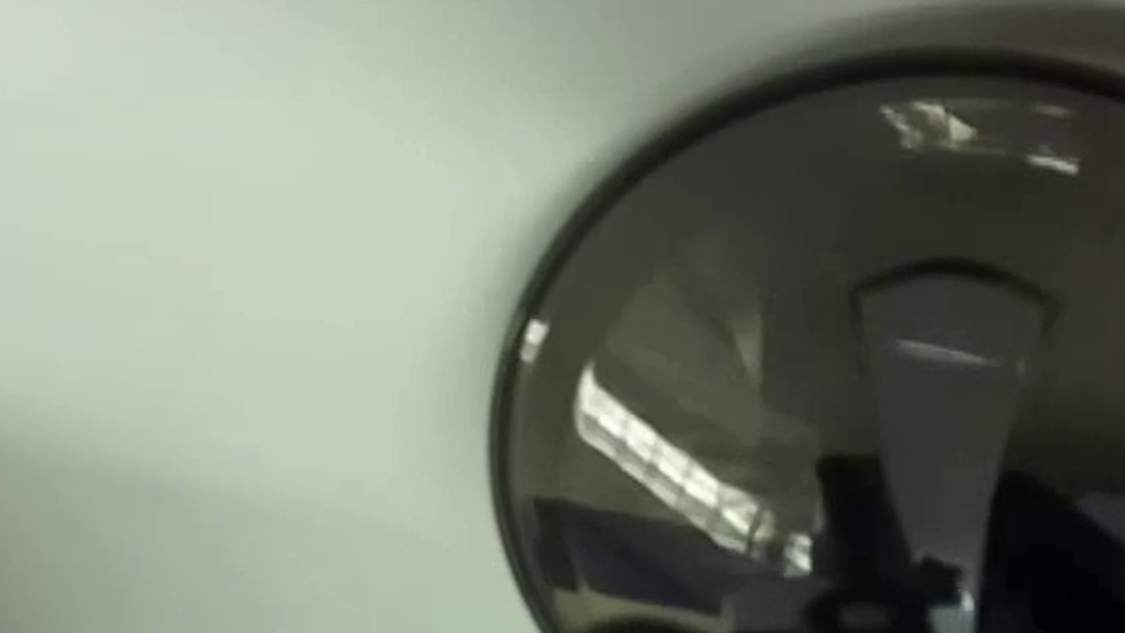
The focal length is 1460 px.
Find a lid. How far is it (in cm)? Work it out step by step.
Location: (961, 290)
Opposite edges: (958, 56), (963, 580)
Apparent size = √((963 − 958)² + (580 − 56)²) = 524 px
Real size ≈ 5.8 cm
Depth = focal length × real size / apparent size = 1460 × 5.8 / 524 = 16.2 cm
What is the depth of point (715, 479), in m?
0.19
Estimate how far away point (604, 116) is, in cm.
16.6
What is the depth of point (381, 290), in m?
0.18
